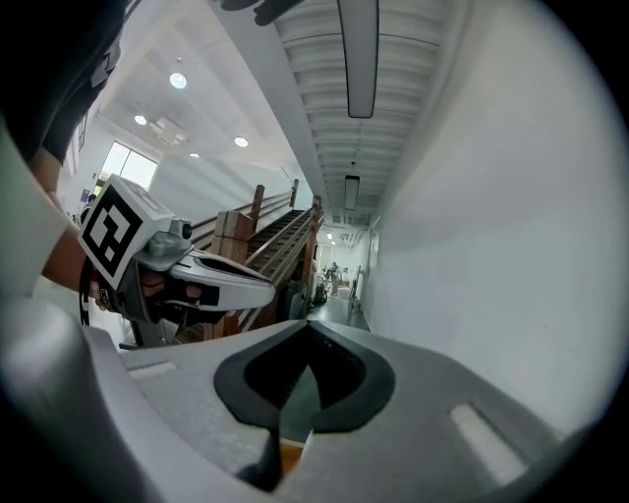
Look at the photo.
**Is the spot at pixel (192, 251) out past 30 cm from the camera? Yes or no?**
No.

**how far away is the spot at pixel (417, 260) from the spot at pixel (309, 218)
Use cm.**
191.8 cm.

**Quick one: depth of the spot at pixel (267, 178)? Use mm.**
3633 mm.

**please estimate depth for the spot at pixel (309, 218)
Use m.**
2.628 m.

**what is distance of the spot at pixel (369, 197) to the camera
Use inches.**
115.7 in.

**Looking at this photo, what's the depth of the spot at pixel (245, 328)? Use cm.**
122.2 cm.

